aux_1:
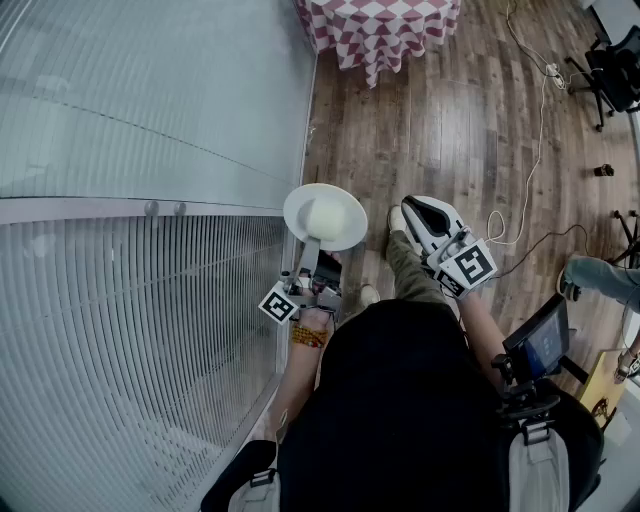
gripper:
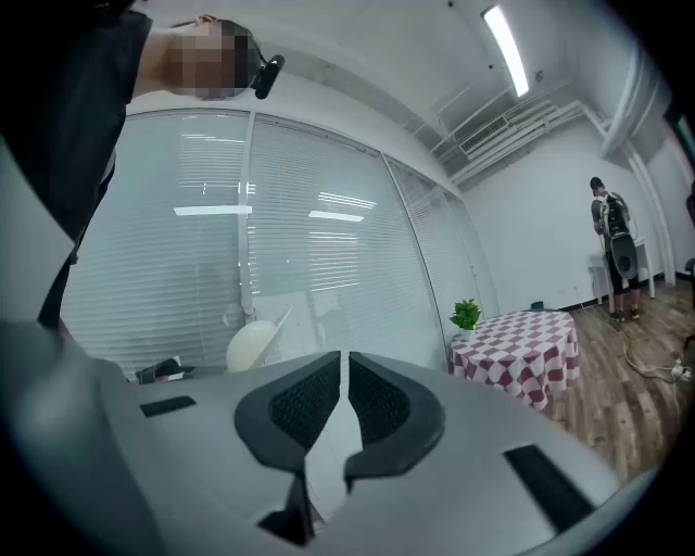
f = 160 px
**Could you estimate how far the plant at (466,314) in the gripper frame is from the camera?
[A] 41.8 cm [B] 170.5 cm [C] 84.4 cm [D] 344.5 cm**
C

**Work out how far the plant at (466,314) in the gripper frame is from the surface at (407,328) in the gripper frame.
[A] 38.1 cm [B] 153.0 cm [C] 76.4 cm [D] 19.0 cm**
A

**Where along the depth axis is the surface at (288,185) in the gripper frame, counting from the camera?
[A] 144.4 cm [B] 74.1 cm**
B

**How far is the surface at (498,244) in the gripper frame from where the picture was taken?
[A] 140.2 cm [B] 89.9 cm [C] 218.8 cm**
C

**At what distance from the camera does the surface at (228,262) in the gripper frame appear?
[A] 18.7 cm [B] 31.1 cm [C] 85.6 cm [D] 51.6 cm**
D

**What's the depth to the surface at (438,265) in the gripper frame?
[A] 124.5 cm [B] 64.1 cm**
A

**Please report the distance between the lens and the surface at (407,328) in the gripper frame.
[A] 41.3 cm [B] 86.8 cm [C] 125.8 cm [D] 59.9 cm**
B

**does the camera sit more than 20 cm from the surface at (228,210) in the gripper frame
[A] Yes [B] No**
A

